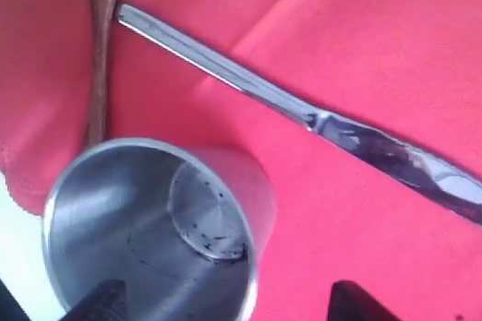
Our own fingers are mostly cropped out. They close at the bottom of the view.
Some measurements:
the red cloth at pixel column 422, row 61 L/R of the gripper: right
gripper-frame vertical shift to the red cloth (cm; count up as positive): 6
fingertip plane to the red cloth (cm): 9
